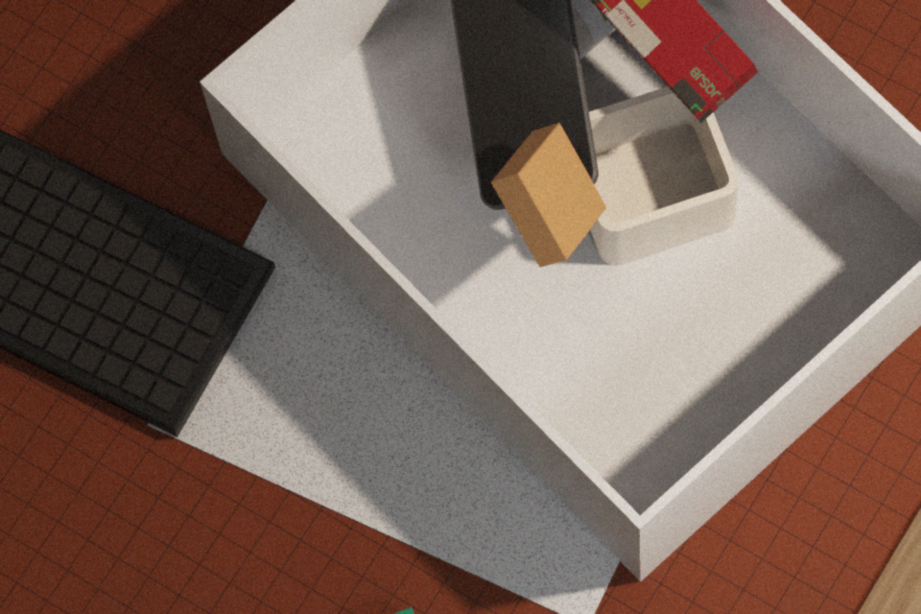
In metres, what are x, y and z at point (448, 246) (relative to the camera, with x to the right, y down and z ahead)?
(-0.008, -0.040, 2.234)

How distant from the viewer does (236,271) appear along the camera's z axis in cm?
221.9

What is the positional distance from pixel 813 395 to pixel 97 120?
51.7 cm

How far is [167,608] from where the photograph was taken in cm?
216.5

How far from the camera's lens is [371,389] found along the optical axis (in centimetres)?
220.6

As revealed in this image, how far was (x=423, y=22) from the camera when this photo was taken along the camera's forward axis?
2288 millimetres

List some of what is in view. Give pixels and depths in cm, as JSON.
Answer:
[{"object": "box", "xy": [549, 195], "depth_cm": 211.7}]

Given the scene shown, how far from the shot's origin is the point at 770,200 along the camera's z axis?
7.325 ft

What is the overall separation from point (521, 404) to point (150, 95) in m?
0.379

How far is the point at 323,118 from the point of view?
2269 mm

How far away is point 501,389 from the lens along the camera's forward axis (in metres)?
2.077

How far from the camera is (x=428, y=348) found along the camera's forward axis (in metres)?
2.172

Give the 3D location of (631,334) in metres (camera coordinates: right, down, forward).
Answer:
(0.110, 0.018, 2.207)

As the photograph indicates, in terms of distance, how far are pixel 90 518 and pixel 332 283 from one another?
21.8cm

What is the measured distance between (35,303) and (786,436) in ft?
1.610
